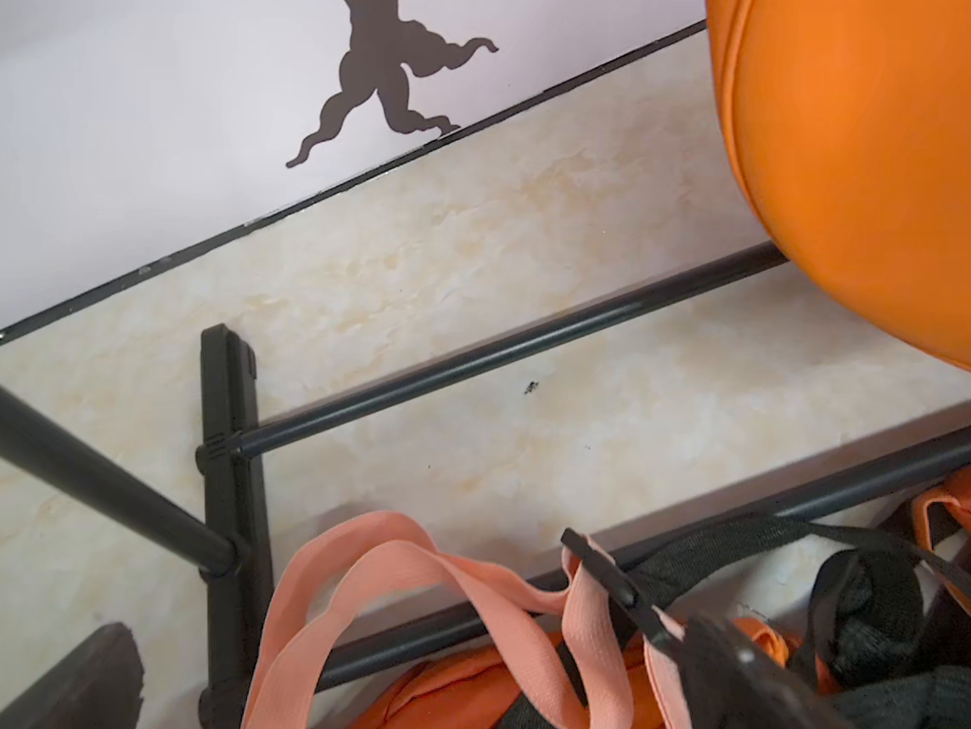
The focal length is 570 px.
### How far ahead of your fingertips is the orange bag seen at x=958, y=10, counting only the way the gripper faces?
16.6 cm.

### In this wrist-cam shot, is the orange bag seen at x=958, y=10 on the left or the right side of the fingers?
Right.

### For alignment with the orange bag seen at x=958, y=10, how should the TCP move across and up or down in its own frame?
19.8 cm to the right, 9.4 cm up.

